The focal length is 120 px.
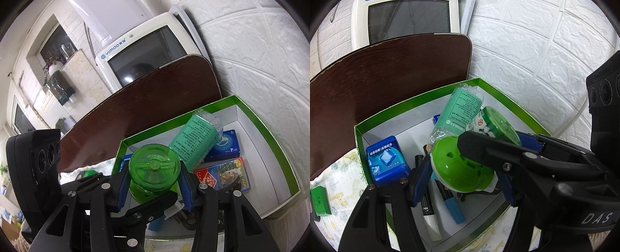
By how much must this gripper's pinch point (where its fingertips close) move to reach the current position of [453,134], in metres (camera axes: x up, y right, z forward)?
(0.026, -0.014, 0.014)

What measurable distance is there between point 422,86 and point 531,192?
0.683ft

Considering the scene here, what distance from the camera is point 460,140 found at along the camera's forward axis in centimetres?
7.9

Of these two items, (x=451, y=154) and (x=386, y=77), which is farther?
(x=386, y=77)

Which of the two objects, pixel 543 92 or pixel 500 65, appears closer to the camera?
pixel 543 92

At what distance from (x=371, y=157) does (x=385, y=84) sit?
4.11 inches

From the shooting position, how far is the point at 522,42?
15.4 centimetres

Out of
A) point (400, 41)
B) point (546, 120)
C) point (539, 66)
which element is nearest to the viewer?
point (400, 41)

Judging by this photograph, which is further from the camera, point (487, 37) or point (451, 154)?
point (487, 37)

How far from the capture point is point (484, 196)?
0.164 metres

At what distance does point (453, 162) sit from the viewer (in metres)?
0.092

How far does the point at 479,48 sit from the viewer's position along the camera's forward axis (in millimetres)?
222

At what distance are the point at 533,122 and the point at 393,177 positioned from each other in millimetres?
250

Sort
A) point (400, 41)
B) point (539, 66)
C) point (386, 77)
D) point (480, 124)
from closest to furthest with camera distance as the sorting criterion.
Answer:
point (480, 124) → point (400, 41) → point (386, 77) → point (539, 66)

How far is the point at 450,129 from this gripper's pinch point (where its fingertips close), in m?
0.040

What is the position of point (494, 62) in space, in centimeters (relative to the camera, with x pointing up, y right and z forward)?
(13.3, 6.1, 21.7)

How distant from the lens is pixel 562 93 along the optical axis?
146 millimetres

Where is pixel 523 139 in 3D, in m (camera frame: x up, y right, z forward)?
(-0.012, 0.056, 0.104)

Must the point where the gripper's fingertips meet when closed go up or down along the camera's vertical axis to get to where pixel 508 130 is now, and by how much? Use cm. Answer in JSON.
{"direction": "up", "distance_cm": 3.2}

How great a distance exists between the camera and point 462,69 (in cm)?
22.9

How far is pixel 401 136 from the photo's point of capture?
202 mm

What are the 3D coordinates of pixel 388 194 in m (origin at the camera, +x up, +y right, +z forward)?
(-0.047, -0.055, 0.061)

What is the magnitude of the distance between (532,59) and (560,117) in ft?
0.379

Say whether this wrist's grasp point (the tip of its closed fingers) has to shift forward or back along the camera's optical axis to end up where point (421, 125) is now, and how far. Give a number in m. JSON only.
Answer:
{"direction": "forward", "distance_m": 0.097}

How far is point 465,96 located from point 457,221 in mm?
181

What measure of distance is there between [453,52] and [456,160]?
18.6cm

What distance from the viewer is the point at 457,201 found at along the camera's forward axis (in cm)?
15.3
